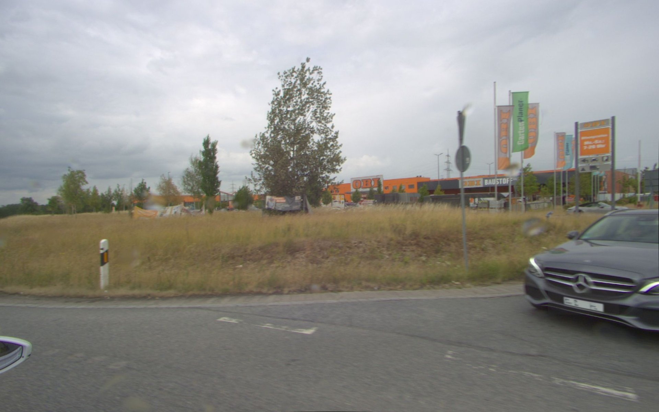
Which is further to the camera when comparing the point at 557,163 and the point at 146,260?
the point at 557,163

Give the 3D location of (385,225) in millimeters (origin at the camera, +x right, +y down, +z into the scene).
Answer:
(2036, 451, 12407)

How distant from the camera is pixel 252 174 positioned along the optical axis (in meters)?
23.9

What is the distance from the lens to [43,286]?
6733 millimetres

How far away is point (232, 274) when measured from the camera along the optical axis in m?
8.54

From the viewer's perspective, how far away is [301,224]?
36.7ft

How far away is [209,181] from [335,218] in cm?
1780

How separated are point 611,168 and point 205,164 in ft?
101

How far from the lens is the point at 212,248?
1005cm

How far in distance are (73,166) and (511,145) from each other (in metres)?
43.1

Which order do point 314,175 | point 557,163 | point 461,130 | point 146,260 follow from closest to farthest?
point 461,130 → point 146,260 → point 314,175 → point 557,163

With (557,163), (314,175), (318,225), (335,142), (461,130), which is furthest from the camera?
(557,163)

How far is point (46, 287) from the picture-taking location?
6636 millimetres

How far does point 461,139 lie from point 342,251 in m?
4.44

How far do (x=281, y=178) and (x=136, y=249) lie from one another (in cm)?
1214

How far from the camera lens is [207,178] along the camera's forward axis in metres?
28.0

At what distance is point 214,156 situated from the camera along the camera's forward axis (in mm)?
27901

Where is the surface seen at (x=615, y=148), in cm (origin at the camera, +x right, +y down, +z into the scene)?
(2068, -444, 2441)

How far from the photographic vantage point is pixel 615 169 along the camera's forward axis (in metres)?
24.5

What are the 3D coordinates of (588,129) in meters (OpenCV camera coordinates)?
(19.48, -6.01, 25.43)

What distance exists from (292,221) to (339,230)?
2.27 m

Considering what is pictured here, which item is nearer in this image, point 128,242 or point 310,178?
point 128,242

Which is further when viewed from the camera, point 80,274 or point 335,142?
point 335,142
